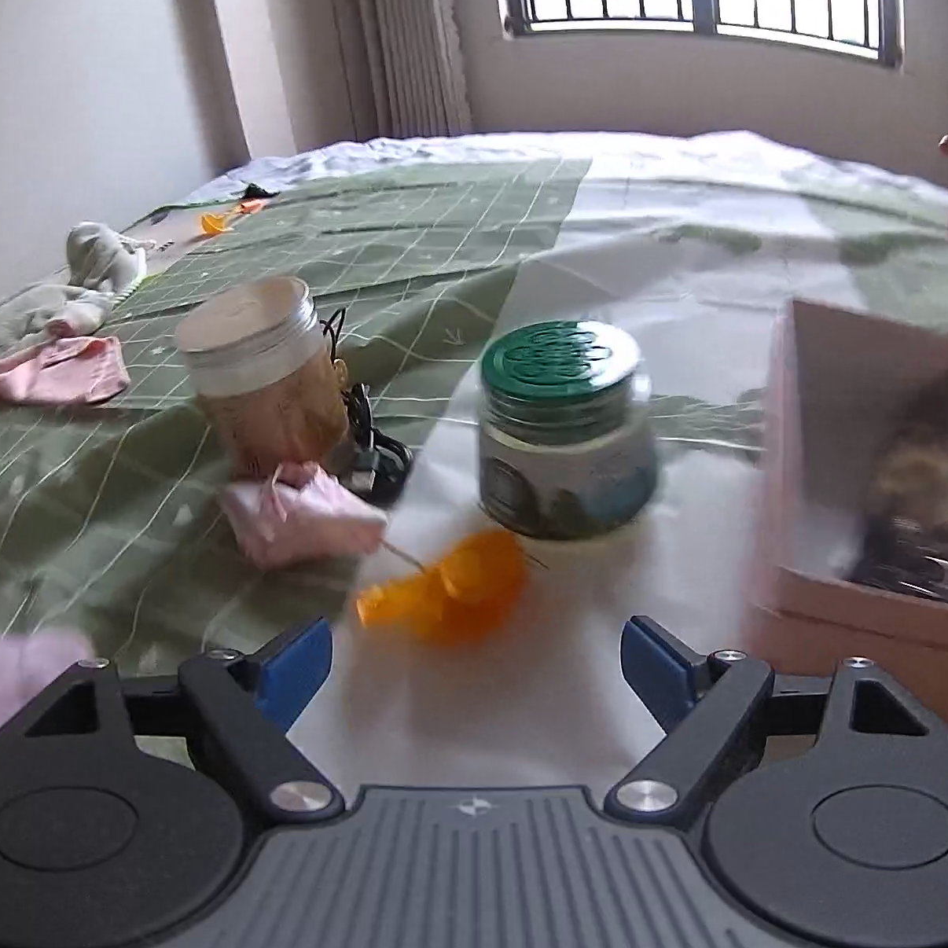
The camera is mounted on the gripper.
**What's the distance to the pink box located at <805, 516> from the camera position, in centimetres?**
Around 24.6 centimetres

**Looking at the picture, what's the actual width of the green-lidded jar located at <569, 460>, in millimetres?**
Around 71 millimetres

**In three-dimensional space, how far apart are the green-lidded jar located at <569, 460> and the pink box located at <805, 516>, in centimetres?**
Around 12.4 centimetres

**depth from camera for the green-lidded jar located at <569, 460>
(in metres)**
Around 0.226 metres

